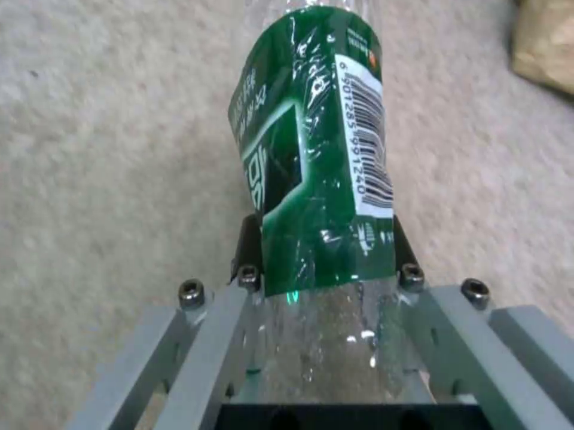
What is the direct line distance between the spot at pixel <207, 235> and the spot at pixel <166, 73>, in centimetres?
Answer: 6.4 cm.
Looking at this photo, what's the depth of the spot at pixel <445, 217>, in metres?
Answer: 0.144 m.
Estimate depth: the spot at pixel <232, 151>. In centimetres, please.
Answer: 13.1 cm.
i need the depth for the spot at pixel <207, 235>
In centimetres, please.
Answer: 11.8 cm.
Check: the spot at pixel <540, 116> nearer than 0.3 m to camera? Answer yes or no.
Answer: Yes.
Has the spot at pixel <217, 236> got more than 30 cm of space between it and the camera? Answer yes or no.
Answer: No.
